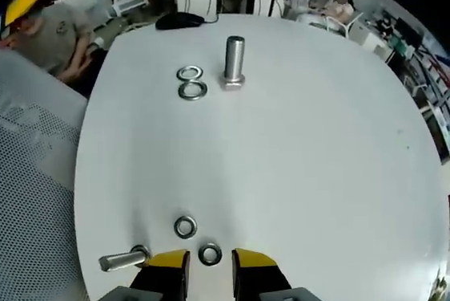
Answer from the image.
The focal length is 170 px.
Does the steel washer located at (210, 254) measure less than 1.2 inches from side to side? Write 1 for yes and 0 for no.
1

